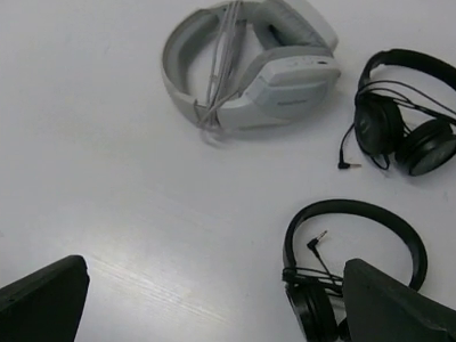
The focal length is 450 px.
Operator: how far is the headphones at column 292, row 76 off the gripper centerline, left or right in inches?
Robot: Roughly 3 in to the right for the headphones at column 292, row 76.
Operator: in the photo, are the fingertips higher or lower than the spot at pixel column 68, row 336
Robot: In the photo, the fingertips appear higher than the spot at pixel column 68, row 336.
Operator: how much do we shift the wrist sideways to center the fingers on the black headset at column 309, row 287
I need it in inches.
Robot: Estimate: 3 in to the right.
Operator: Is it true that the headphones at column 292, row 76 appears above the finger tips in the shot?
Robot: Yes.
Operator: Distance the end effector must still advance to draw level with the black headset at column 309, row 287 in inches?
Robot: Roughly 6 in.
